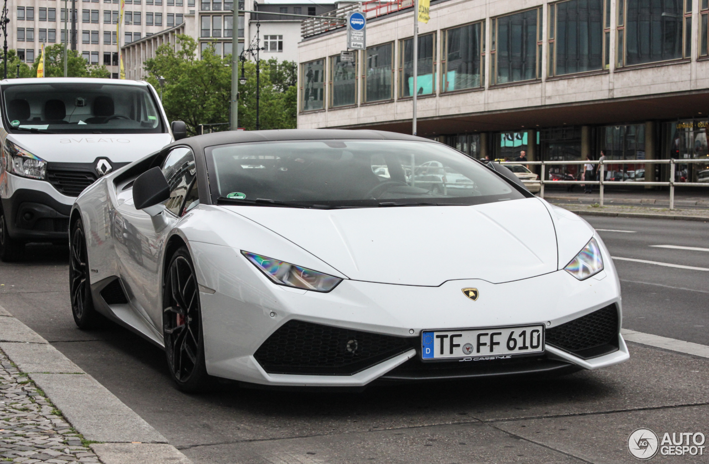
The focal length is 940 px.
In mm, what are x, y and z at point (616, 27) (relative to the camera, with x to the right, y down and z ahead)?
(9894, -7700, 35406)

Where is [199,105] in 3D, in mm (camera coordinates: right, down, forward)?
(-11876, -9709, 72000)

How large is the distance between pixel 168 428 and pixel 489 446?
1.27 meters

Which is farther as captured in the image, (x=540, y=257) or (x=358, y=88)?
(x=358, y=88)

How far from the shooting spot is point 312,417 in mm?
3836

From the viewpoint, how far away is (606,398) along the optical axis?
4074mm

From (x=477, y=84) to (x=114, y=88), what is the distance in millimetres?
32870

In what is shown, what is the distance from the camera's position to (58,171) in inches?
401

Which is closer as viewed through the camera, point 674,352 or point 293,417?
point 293,417

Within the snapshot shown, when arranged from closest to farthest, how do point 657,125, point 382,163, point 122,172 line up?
point 382,163 < point 122,172 < point 657,125

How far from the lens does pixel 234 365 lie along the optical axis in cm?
387

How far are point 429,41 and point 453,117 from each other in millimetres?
4480

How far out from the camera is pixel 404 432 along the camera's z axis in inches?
141

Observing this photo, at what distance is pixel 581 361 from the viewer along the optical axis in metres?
3.95

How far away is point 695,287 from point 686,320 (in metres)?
1.94

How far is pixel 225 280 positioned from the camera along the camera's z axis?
3.88 metres

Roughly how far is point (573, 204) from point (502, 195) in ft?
63.1

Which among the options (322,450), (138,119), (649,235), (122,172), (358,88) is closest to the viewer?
(322,450)

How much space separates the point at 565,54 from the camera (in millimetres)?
37906

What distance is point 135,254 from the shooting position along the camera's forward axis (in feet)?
16.6

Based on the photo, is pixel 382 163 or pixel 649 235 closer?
pixel 382 163

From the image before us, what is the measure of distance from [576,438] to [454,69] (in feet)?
139

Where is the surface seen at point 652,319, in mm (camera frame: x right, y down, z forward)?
(2023, 593, 6379)
